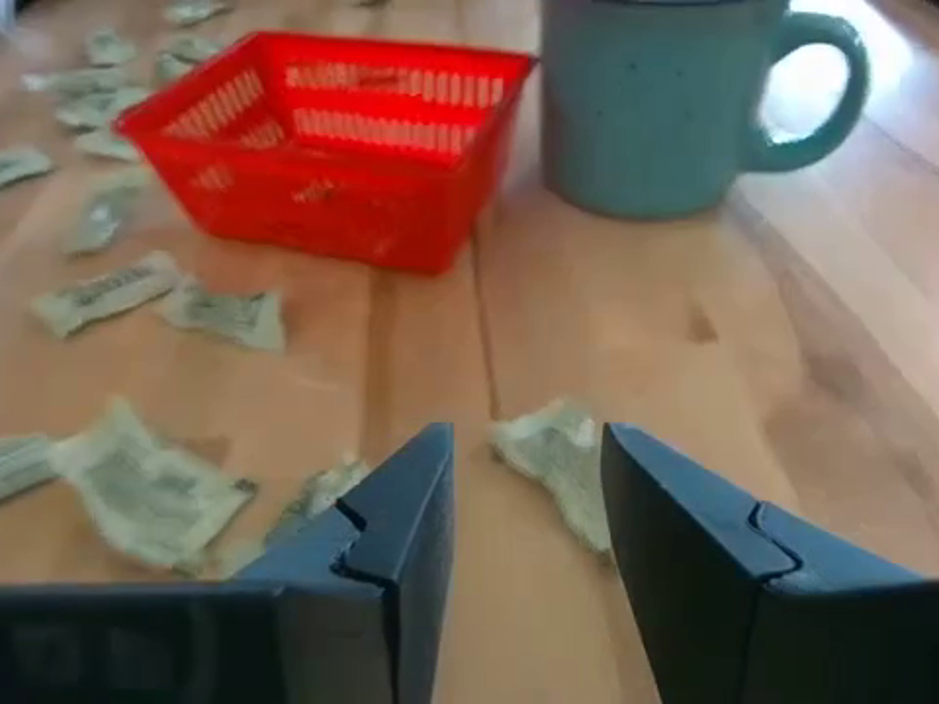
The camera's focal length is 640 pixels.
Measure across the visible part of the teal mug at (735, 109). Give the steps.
Physical size ≈ 13.1 cm
Opposite edges: (542, 109), (861, 109)
Apparent size = 861 - 542 = 319 px
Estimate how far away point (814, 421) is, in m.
0.210
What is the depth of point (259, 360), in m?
0.238
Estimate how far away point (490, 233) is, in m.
0.289
